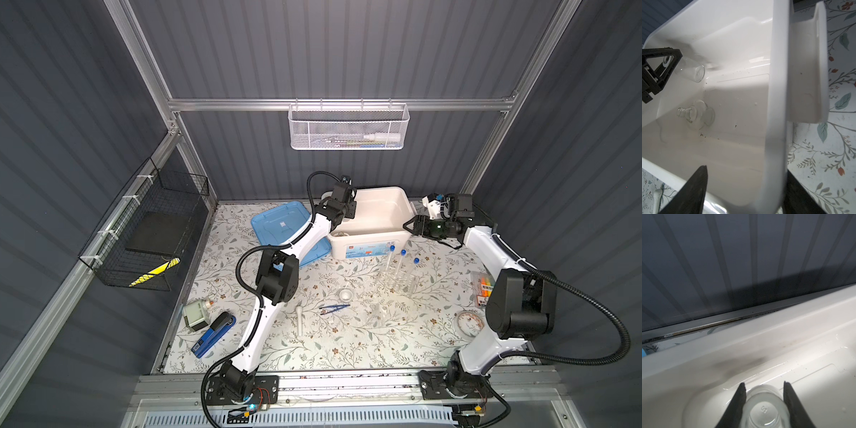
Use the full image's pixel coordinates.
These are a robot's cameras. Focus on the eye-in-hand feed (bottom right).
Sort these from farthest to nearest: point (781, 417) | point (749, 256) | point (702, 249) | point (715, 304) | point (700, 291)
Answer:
point (715, 304), point (700, 291), point (749, 256), point (702, 249), point (781, 417)

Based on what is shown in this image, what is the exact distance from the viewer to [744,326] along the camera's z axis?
0.088 meters

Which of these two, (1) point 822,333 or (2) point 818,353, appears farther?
(2) point 818,353

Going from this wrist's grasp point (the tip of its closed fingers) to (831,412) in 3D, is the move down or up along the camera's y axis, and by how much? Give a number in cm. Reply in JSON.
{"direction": "down", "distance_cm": 9.5}

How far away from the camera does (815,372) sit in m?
0.219

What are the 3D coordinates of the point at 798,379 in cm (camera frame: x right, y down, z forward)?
(9.4, 10.4, 21.7)

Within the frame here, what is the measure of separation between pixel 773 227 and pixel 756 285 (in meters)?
0.111

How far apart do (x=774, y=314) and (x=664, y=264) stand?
19.9 cm

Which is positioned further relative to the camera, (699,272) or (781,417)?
(699,272)

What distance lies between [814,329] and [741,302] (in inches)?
8.04

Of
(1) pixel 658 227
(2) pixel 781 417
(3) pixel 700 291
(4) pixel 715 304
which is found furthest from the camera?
(4) pixel 715 304

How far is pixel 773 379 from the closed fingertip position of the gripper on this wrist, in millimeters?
142

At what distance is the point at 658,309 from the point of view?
0.274m

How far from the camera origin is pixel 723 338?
8.5 centimetres

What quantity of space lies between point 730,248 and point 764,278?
0.093 meters

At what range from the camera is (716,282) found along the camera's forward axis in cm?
24.7

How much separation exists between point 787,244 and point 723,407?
27.5cm

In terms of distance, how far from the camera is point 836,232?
0.664ft

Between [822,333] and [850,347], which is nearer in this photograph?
[822,333]

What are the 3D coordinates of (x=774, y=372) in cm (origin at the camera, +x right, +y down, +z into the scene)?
(5.0, 9.2, 22.5)

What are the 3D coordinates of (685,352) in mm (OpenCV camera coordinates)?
(-39, 19, 82)

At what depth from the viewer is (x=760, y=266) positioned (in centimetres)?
23.3

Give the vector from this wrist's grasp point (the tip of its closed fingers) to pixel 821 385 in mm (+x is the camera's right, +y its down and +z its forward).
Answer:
(123, 62, 115)

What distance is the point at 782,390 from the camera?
211 millimetres

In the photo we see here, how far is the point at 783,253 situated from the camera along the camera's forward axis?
0.220 metres

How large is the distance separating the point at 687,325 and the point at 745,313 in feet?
0.460

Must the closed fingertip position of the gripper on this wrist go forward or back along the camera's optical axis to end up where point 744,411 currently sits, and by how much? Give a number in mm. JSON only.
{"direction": "back", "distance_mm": 17}
